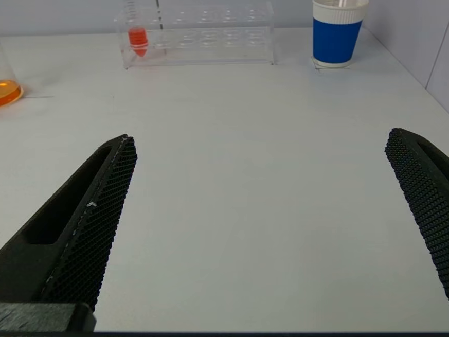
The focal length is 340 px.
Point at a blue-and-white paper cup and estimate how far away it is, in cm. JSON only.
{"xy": [337, 19], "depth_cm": 45.3}
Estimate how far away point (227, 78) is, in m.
0.487
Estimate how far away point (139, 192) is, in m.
0.307
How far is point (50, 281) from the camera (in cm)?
6.9
